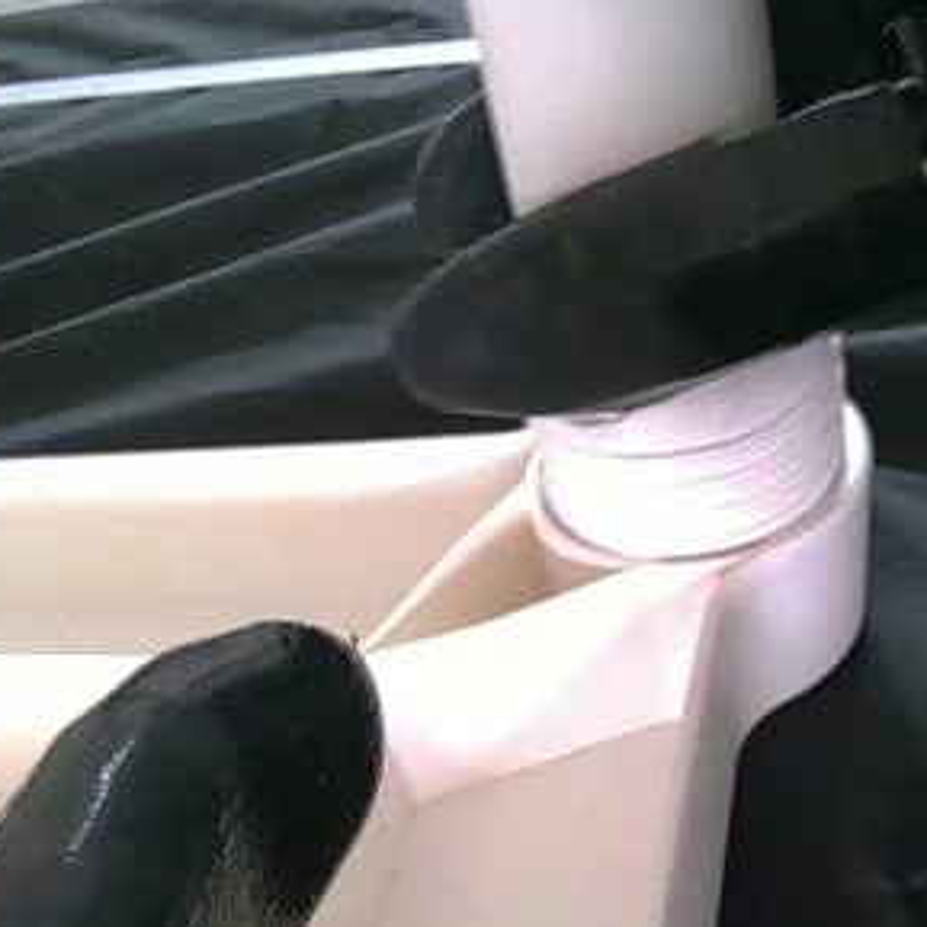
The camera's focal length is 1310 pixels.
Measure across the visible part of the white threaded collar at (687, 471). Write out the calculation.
True span ≈ 5.8 cm
Edge pixels: (538, 513), (853, 425)
Span in pixels = sqrt((853 - 538)^2 + (513 - 425)^2) = 327 px
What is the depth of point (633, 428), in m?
0.20
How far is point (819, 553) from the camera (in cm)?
23.2
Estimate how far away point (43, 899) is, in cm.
6.2
